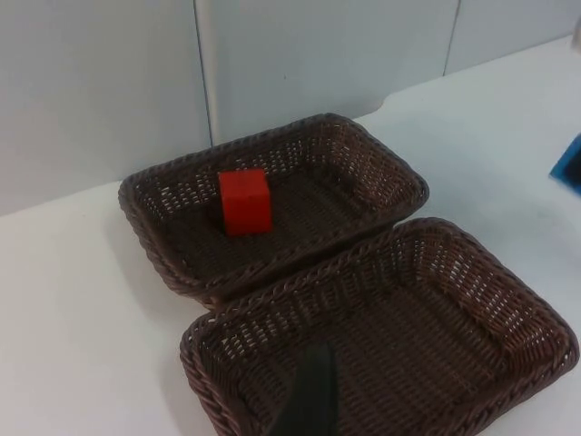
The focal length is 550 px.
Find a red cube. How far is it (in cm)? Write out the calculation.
Location: (245, 191)
Opposite edges: (242, 170), (250, 232)
Size in pixels = √((250 - 242)² + (232 - 170)²) = 63 px
True size ≈ 6.7 cm
Depth = focal length × true size / size in pixels = 550 × 6.7 / 63 = 58.5 cm
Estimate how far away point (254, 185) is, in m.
0.582
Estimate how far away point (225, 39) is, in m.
0.644
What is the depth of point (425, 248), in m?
0.555
